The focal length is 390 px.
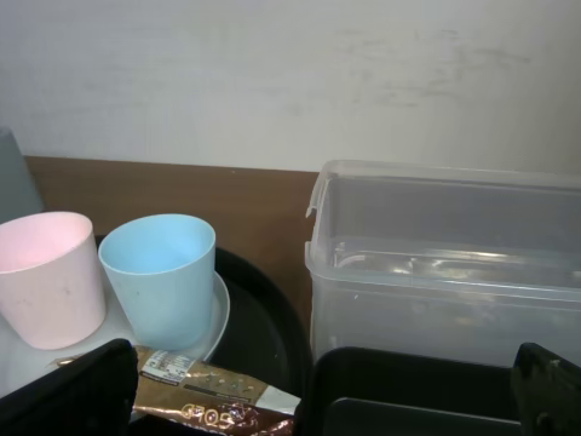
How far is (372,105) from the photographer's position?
1.860 feet

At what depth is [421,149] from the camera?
0.588 m

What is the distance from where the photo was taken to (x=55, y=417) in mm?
72

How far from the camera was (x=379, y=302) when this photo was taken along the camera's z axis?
24.7cm

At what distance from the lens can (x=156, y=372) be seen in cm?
25.8

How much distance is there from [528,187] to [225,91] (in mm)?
425

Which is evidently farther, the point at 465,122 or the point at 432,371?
the point at 465,122

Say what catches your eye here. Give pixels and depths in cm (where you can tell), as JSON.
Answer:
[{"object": "tub", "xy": [507, 279]}, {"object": "pink cup", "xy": [33, 277], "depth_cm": 26.0}]

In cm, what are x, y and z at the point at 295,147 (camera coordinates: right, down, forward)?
(1.0, -11.1, 61.5)

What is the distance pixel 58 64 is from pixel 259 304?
19.75 inches

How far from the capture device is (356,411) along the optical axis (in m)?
0.267

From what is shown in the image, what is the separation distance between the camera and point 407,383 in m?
0.259

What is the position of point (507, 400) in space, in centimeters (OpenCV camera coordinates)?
(14.4, 12.1, 24.8)

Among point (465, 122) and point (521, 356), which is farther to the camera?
point (465, 122)

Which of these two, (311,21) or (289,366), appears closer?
(289,366)

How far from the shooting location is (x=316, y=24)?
20.71 inches

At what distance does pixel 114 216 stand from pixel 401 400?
406mm

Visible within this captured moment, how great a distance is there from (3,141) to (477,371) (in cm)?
52.4
